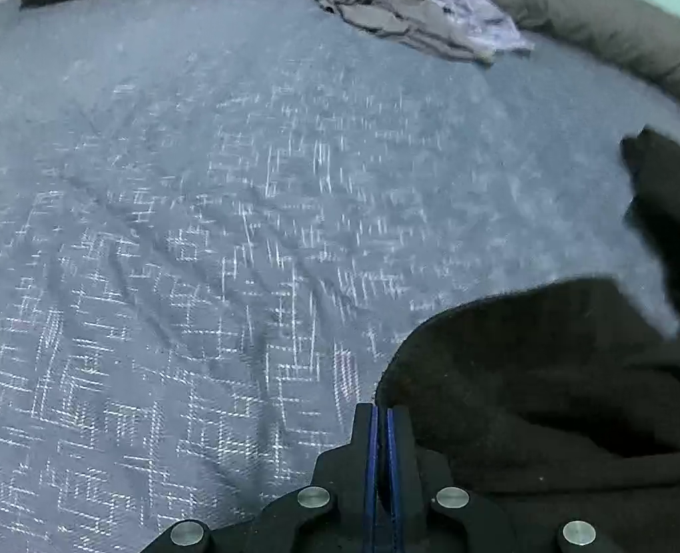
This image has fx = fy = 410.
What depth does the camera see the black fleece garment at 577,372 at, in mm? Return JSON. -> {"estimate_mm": 152}
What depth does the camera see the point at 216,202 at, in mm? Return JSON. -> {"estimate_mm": 212}
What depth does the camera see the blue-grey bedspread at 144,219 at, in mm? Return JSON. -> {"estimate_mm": 196}
